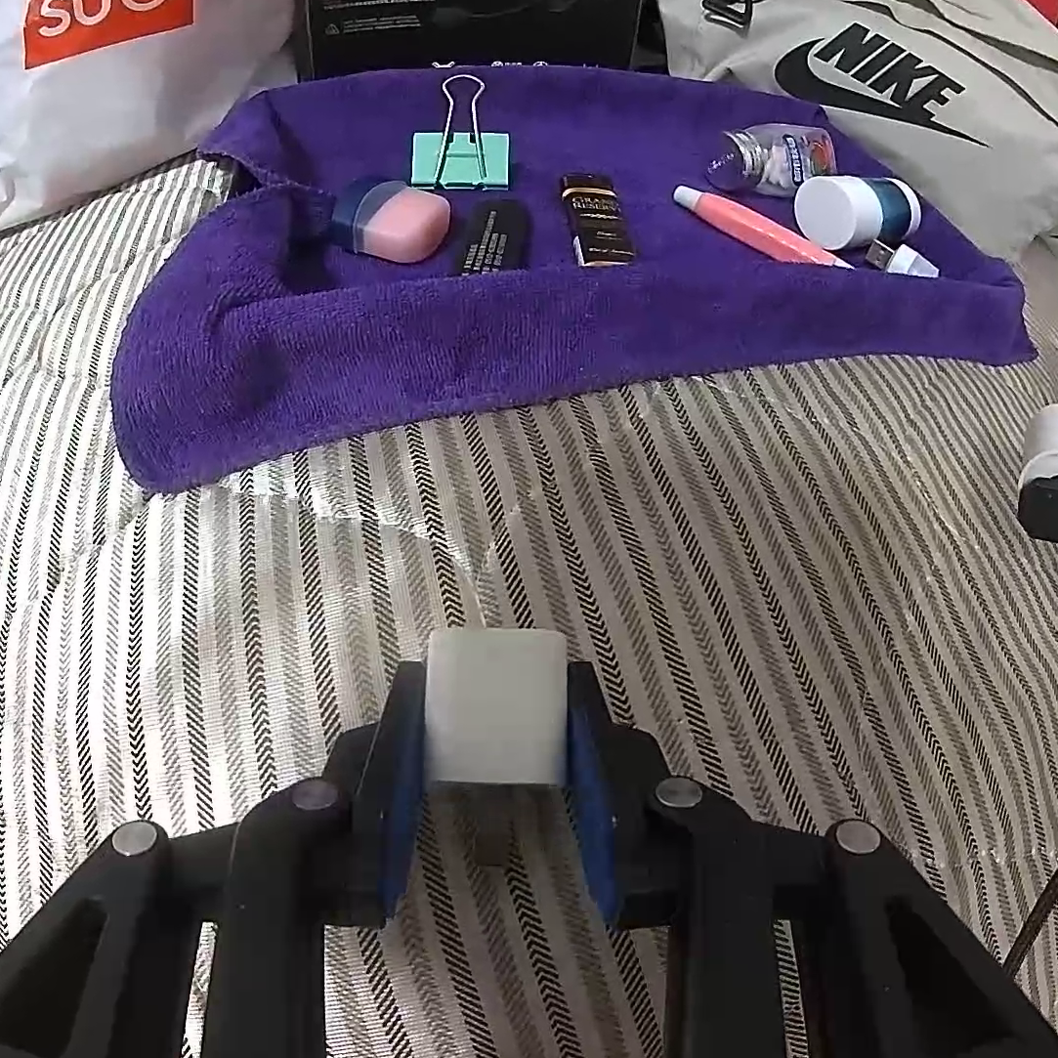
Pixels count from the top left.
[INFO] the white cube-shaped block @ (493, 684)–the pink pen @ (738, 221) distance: 21.6 centimeters
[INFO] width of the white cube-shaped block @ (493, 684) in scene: 2.5 centimeters
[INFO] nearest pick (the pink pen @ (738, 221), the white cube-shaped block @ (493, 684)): the white cube-shaped block
